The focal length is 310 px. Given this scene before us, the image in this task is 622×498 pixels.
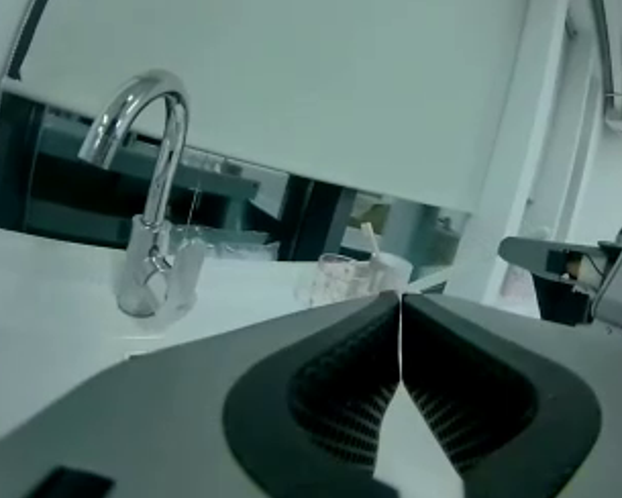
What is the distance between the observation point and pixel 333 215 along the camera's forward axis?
89.9cm

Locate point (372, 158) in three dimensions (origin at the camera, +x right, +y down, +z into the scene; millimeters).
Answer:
(163, -246, 813)

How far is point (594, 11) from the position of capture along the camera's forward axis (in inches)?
48.60

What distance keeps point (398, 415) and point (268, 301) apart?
246mm

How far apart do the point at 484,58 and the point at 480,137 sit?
0.35m

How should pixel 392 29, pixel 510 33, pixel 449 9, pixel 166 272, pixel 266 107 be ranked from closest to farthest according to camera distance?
pixel 166 272, pixel 266 107, pixel 392 29, pixel 449 9, pixel 510 33

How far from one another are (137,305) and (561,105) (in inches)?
106.95

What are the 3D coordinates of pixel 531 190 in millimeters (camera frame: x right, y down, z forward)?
(1655, -361, 1932)

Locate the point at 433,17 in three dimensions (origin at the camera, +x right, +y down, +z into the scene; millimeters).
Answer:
(351, -704, 712)

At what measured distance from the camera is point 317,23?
55.6 centimetres

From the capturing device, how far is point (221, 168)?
122.7 centimetres

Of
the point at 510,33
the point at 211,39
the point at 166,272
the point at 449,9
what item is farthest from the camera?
the point at 510,33

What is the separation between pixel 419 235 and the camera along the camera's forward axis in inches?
65.07

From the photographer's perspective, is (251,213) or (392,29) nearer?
(392,29)

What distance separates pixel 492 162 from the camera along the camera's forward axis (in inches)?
49.38

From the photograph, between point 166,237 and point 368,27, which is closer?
point 166,237

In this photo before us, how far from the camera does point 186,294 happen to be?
326 mm

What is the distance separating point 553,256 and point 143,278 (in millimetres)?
403

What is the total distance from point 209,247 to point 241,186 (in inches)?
19.71

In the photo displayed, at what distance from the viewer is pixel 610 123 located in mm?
2541

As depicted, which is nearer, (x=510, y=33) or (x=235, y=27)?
(x=235, y=27)

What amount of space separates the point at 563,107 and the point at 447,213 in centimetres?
142.1

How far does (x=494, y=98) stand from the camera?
109.0 centimetres
